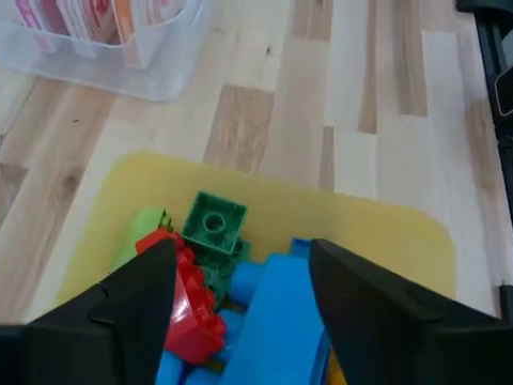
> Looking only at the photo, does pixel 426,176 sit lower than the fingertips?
no
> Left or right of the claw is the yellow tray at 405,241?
right
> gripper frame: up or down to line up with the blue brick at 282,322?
down
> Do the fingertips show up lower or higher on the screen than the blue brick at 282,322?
higher
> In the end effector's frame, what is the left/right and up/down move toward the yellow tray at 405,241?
right: 13.3 cm / down: 6.5 cm
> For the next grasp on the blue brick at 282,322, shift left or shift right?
right
